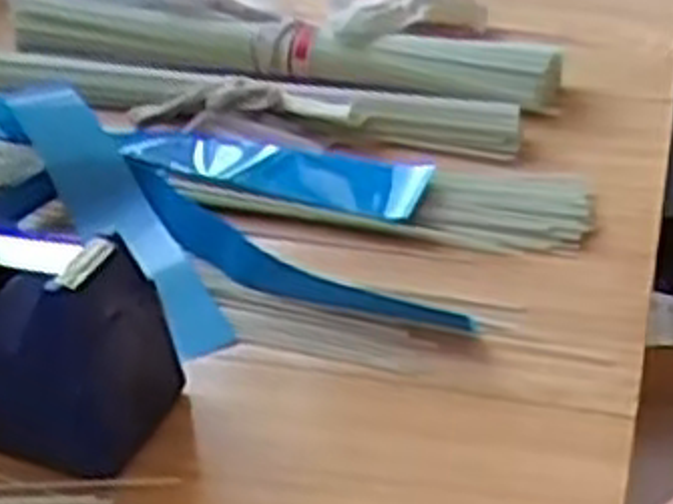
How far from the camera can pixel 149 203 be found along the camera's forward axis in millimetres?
694

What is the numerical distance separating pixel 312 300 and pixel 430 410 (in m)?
0.09

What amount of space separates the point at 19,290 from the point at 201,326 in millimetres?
121

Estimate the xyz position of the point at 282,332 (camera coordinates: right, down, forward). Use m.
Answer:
(-0.026, 0.039, 0.628)

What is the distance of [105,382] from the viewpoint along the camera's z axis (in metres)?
0.54

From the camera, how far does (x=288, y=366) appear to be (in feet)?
2.00

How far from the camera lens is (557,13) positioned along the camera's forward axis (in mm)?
856

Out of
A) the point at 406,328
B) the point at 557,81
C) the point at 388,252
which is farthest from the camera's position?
the point at 557,81

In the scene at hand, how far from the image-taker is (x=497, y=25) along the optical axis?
85.6cm

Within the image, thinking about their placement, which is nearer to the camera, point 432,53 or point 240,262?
point 240,262

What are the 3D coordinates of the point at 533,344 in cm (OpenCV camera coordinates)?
(9.3, 4.4, 60.5)

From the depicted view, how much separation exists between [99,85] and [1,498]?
0.34 metres

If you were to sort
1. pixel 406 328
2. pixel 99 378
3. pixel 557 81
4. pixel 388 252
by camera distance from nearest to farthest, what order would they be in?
pixel 99 378 → pixel 406 328 → pixel 388 252 → pixel 557 81

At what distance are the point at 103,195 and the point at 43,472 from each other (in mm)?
190

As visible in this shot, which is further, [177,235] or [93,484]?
[177,235]

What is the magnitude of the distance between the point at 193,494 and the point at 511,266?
20.4cm

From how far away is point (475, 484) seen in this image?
53.9 centimetres

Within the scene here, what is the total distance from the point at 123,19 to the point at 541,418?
1.387 ft

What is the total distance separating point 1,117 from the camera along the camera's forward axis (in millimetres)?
758

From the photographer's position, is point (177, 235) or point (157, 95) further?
point (157, 95)

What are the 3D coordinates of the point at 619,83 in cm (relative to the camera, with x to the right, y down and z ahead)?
(17.0, -10.1, 77.8)

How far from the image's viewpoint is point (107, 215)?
70.4 centimetres

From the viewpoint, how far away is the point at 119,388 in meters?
0.55
